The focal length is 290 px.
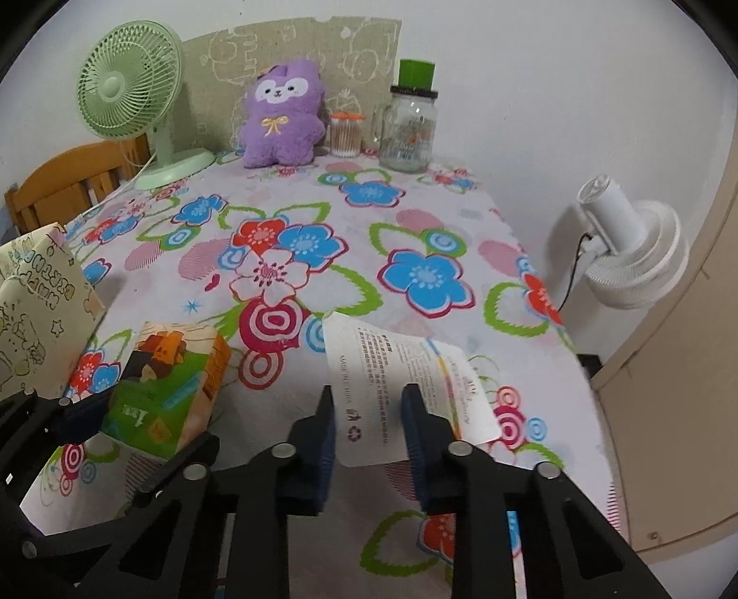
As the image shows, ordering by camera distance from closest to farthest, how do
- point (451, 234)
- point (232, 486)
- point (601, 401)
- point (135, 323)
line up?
point (232, 486)
point (135, 323)
point (451, 234)
point (601, 401)

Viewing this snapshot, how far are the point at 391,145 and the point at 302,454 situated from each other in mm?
436

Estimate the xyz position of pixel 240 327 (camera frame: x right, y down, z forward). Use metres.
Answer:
(-0.088, 0.018, 0.187)

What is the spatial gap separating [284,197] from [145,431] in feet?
1.009

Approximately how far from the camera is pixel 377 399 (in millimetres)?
126

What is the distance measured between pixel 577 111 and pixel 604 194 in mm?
214

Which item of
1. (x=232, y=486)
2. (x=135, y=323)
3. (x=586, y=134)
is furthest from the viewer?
(x=586, y=134)

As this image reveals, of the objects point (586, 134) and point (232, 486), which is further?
point (586, 134)

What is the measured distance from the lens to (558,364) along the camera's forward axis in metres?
0.184

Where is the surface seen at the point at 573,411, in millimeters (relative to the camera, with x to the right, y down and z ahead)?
(141, 75, 155)

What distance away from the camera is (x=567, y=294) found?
55.3 cm

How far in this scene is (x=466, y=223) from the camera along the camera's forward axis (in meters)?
0.324

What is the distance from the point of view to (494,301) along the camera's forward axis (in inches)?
8.94

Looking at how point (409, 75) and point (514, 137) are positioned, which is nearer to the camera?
point (409, 75)

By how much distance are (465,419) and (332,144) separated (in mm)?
477

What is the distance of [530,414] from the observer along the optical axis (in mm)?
155

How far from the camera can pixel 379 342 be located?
14.4 cm

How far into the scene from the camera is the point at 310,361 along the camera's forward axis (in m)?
0.174

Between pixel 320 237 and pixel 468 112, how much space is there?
434 mm

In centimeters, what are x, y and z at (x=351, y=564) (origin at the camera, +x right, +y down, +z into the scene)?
(-0.8, 11.9, 9.2)

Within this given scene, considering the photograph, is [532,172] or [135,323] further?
[532,172]

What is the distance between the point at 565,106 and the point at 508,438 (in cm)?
65.1

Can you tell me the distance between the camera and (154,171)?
1.309 feet
